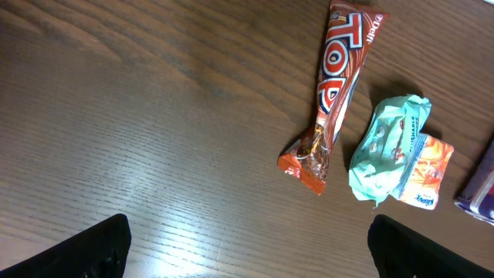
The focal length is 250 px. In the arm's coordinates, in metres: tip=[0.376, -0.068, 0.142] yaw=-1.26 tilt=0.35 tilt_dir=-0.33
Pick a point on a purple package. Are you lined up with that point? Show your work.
Purple package: at (475, 199)
Spot straight below the gripper: (213, 147)
Offset right in the image ≈ 0.307 m
Offset up in the image ≈ -0.070 m
Image right, in the arm's axes = (cos(yaw), sin(yaw)) = (cos(-1.26), sin(-1.26)) = (0.306, -0.952)
Image up, in the arm's axes = (-sin(yaw), cos(yaw)) = (0.952, 0.306)
Move = offset right · image right + offset up · image up = 0.307 · (0.306, -0.952) + (-0.070) · (0.952, 0.306) = (0.027, -0.314) m
Goal = tip + move = (0.376, -0.068) + (0.027, -0.314) = (0.403, -0.382) m
Distance to move = √(0.027² + (-0.314)²) = 0.315 m
Lined up (within 0.02 m)? 0.315 ≥ 0.02, so no
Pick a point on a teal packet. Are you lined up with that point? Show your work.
Teal packet: at (383, 154)
Spot straight below the gripper: (213, 147)
Offset right in the image ≈ 0.163 m
Offset up in the image ≈ -0.006 m
Image right, in the arm's axes = (cos(yaw), sin(yaw)) = (cos(-1.26), sin(-1.26)) = (0.306, -0.952)
Image up, in the arm's axes = (-sin(yaw), cos(yaw)) = (0.952, 0.306)
Move = offset right · image right + offset up · image up = 0.163 · (0.306, -0.952) + (-0.006) · (0.952, 0.306) = (0.044, -0.157) m
Goal = tip + move = (0.376, -0.068) + (0.044, -0.157) = (0.420, -0.225) m
Distance to move = √(0.044² + (-0.157)²) = 0.163 m
Lined up (within 0.02 m)? 0.163 ≥ 0.02, so no
